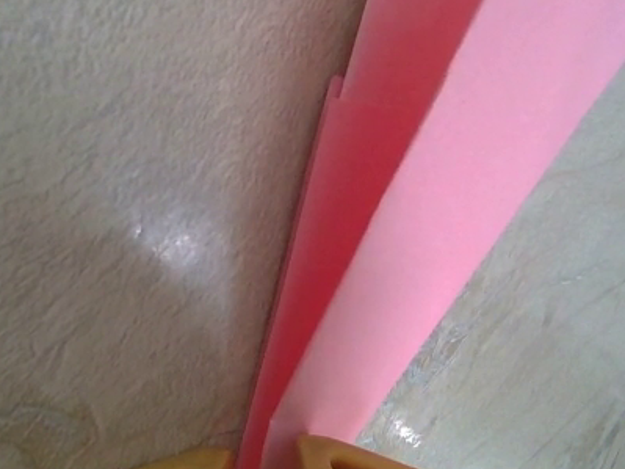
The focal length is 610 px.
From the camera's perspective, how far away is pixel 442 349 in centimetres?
12.7

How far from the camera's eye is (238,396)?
0.089m

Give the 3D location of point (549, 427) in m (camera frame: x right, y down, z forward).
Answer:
(0.072, 0.059, 0.193)

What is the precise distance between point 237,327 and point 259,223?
0.015m

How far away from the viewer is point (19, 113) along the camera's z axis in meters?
0.054

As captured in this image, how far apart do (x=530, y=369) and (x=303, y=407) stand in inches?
3.55

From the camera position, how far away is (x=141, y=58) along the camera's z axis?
0.200ft

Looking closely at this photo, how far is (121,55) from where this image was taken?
0.195ft

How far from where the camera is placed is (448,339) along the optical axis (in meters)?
0.128

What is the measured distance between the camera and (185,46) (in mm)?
64

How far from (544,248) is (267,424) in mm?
84

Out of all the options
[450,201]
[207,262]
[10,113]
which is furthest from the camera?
[450,201]

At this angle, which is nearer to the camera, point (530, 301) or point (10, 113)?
point (10, 113)

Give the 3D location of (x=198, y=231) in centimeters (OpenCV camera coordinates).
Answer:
(-1.4, 0.0, 7.3)

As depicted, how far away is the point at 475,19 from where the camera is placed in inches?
3.76

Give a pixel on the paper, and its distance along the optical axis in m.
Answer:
(459, 135), 0.103 m

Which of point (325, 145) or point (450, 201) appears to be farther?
point (450, 201)
